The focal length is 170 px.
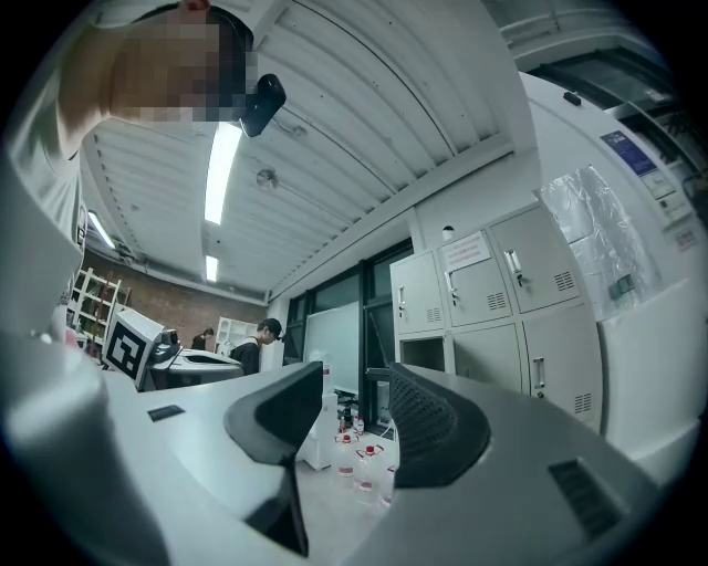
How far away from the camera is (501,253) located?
1.940ft

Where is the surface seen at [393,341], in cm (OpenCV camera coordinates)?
(46.9, 66.9, 189.1)

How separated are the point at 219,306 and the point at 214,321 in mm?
411

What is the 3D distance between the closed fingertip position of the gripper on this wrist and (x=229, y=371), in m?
0.193

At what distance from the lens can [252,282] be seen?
4.002m

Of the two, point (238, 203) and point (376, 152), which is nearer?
point (376, 152)

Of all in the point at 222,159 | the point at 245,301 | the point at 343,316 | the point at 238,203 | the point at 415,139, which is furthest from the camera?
the point at 245,301

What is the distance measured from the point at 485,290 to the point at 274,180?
1.609 metres

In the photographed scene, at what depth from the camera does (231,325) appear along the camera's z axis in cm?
377.5

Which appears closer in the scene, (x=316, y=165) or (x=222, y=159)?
(x=222, y=159)

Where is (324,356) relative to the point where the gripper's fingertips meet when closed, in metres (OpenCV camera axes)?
(-0.312, 0.749, 1.656)

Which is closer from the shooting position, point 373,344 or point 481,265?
point 481,265

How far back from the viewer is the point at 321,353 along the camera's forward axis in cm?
177.1

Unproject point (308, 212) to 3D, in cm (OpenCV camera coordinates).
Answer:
(-57.3, -90.8, 198.9)

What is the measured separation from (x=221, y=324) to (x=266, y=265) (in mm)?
2157

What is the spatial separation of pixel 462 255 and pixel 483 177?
1.059 meters

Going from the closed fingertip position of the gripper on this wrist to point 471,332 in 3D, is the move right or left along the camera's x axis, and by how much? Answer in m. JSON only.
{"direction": "right", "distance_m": 0.515}

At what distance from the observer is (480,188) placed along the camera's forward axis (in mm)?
1110

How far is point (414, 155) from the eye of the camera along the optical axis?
1297 millimetres

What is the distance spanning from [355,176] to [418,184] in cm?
65.1

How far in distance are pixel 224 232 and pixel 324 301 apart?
2117 millimetres

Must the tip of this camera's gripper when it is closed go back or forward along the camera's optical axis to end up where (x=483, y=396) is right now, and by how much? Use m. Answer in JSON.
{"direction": "back", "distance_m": 0.056}

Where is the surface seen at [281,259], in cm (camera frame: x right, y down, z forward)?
(-135.2, -47.4, 299.5)

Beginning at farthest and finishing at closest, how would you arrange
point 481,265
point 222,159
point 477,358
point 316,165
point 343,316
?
point 343,316, point 316,165, point 222,159, point 481,265, point 477,358

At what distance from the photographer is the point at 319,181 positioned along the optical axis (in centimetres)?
158.7

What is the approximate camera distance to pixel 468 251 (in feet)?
2.346

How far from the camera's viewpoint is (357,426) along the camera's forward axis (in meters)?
1.484
